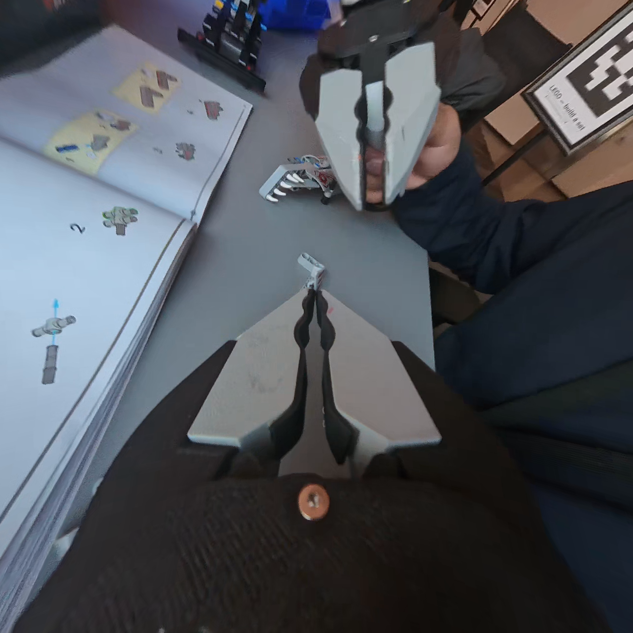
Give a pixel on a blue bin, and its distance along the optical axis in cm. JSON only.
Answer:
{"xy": [294, 14], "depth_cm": 39.3}

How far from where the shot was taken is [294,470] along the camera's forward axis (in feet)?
0.489

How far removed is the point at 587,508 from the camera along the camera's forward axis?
16.3cm

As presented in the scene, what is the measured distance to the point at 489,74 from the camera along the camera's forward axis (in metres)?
0.841

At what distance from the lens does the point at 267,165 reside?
0.834ft

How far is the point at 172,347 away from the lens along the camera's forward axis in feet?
0.480

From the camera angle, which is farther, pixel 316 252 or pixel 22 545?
pixel 316 252

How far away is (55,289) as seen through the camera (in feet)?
0.402

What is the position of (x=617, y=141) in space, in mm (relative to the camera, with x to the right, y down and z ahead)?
(4070, -2361, 3585)

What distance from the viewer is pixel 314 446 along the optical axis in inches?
6.32

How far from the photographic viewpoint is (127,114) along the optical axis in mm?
199

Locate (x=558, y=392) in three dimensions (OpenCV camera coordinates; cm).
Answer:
(17.9, 5.6, 19.7)

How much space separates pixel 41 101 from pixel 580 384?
402 millimetres

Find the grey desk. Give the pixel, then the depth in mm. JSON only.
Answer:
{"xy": [239, 260], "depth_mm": 193}

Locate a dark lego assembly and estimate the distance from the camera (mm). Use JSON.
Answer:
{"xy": [233, 37], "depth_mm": 291}

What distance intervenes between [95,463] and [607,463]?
28.3cm

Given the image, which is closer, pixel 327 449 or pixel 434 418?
pixel 434 418

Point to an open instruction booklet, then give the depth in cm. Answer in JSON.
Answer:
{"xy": [103, 212], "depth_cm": 13.8}

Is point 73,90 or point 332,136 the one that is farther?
point 73,90

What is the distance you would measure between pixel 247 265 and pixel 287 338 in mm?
114

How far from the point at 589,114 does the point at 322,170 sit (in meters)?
0.970

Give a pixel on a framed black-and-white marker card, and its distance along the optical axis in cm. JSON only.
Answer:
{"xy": [589, 78], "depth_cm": 71.6}
